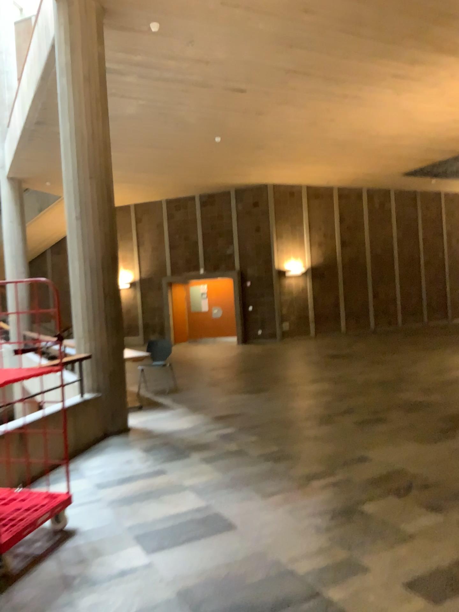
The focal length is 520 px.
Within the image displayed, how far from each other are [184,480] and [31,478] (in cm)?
119

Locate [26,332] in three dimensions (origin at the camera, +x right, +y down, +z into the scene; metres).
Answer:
(-1.40, 0.19, 3.54)

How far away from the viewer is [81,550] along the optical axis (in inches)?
120

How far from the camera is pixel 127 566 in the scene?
9.27 ft

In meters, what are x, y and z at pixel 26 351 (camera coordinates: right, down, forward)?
(-1.38, 0.32, 3.50)

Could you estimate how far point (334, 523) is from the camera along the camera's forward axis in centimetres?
320

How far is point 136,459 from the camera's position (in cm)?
467

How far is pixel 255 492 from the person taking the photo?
3.78 metres

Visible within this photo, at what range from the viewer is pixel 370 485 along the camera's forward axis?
12.4 ft

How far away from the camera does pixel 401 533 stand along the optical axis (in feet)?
9.94

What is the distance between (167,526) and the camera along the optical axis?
3.30 meters

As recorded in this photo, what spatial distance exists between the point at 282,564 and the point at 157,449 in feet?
7.80

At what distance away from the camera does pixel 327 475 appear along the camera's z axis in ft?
13.2

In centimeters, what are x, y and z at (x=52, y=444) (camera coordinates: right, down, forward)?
(-120, 95, 349)
